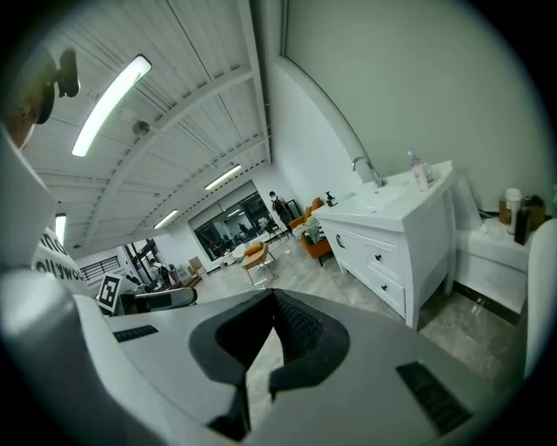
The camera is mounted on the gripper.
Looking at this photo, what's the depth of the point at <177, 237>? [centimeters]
462.3 centimeters
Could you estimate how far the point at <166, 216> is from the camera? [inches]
136.0 inches
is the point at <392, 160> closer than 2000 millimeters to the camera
Yes
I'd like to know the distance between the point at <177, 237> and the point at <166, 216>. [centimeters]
152.6 centimeters
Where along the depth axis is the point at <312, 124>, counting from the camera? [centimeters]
120.7 centimeters
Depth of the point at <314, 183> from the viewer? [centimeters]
218.2 centimeters
